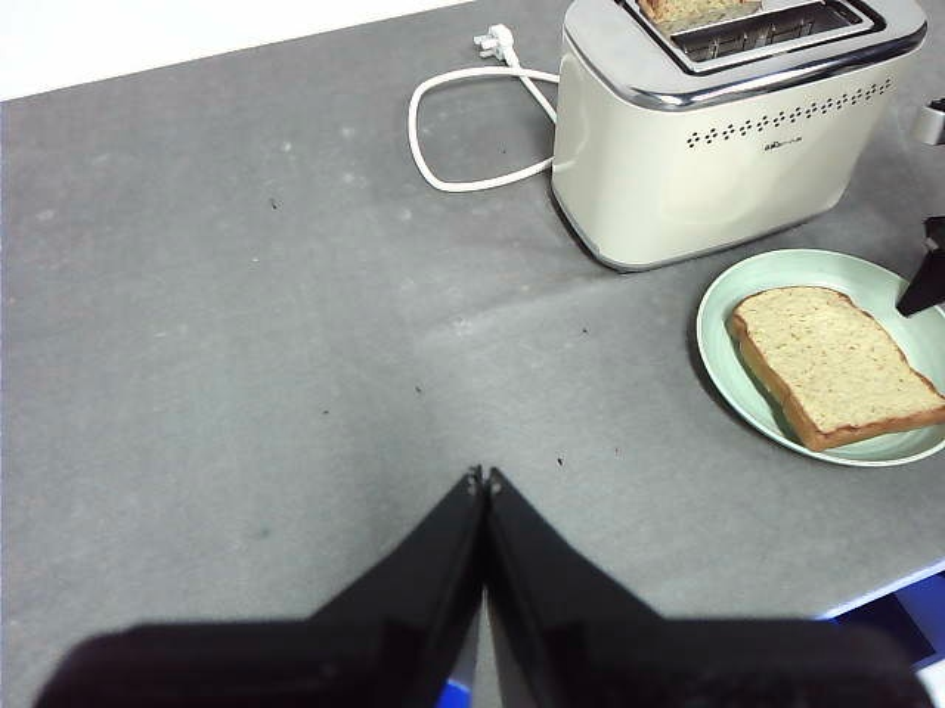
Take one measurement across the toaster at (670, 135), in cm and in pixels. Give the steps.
Actual size ≈ 24.4 cm
Opposite edges: (554, 135), (870, 135)
Size in the image = 870 - 554 = 316 px
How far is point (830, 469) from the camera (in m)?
0.476
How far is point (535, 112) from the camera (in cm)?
71.7
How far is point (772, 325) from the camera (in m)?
0.514
